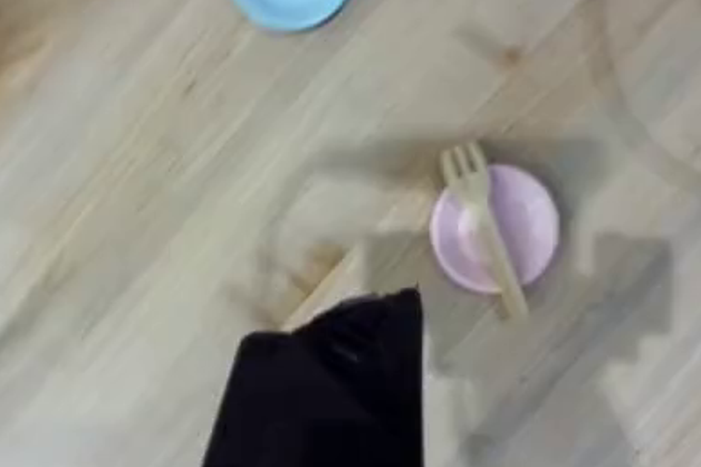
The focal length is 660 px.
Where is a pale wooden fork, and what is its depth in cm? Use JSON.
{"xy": [462, 160], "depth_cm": 40.5}
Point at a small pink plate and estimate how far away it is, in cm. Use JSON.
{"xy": [520, 196], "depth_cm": 41.4}
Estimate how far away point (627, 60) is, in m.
0.42
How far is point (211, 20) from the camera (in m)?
0.42
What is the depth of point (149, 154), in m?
0.43
